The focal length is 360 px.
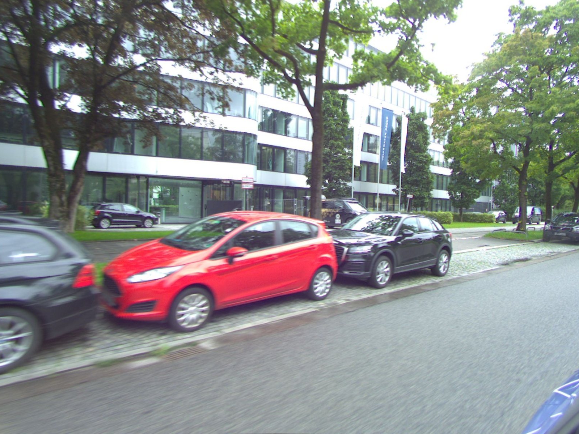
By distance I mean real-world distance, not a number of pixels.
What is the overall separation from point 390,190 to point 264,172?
19.4m

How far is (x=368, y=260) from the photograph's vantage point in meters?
7.06

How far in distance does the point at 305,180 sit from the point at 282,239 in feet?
80.8

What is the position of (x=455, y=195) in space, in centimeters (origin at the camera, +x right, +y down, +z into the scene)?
(2220, -279, 4898)

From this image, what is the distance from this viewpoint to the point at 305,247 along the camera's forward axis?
591 centimetres

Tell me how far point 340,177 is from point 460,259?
1961 cm

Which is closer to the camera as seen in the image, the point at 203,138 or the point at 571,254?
the point at 571,254

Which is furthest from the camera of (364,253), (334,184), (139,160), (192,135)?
(334,184)

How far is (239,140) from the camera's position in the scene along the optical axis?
85.5ft

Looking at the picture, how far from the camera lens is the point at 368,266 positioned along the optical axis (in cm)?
712

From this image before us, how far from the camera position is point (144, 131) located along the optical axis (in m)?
16.5

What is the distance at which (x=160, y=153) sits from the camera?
1052 inches

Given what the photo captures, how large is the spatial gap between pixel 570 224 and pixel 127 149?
26.3 metres

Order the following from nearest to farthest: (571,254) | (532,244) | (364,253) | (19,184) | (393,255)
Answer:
1. (364,253)
2. (393,255)
3. (571,254)
4. (532,244)
5. (19,184)

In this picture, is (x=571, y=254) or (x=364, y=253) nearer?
(x=364, y=253)

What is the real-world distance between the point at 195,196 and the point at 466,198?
1349 inches

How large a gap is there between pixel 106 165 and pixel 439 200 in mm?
44938

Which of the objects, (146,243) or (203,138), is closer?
(146,243)

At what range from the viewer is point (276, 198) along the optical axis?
1078 inches

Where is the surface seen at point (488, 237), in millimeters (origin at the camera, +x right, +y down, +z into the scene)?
(11058, 1081, 20378)

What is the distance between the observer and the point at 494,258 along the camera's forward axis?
41.5 feet

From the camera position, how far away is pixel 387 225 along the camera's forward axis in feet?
31.0

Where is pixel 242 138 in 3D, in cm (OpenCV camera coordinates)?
(-343, -555, 2630)
